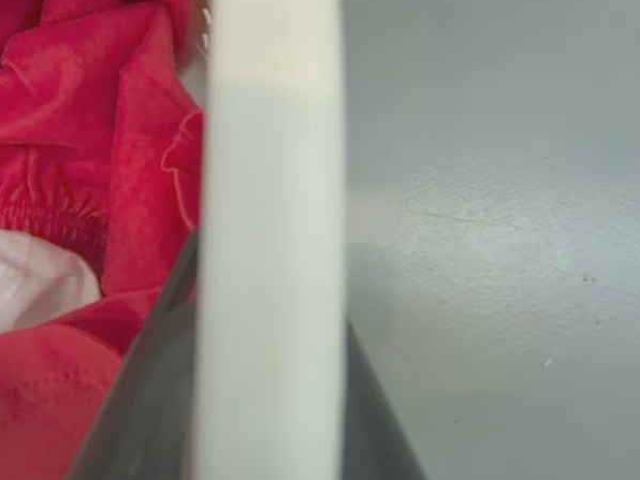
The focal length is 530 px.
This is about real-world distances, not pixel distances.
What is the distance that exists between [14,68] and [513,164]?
15.0cm

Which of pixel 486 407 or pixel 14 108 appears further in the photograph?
pixel 486 407

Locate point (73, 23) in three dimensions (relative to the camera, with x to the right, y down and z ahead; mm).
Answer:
(-61, -54, 124)

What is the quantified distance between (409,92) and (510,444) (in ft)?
0.40

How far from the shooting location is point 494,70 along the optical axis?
0.18 m

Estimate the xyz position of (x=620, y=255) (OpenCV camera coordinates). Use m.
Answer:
(0.094, 0.005, 0.175)

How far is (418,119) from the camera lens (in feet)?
0.59

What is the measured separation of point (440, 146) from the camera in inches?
7.12

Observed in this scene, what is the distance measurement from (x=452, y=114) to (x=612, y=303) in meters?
0.08

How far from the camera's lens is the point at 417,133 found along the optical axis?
0.18 metres

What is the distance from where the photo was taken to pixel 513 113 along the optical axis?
0.584 ft

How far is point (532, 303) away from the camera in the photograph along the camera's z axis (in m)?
0.18

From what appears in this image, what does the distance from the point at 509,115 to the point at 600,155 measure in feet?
0.10

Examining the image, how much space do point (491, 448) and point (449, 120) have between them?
0.357ft

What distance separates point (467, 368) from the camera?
0.18 metres

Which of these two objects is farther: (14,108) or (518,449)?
(518,449)

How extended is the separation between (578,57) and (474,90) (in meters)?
0.03

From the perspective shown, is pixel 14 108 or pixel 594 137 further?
pixel 594 137

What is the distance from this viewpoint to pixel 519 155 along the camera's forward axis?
0.18 meters

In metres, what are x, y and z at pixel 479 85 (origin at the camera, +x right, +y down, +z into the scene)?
(0.053, -0.051, 0.179)

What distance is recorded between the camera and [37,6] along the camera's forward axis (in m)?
0.13
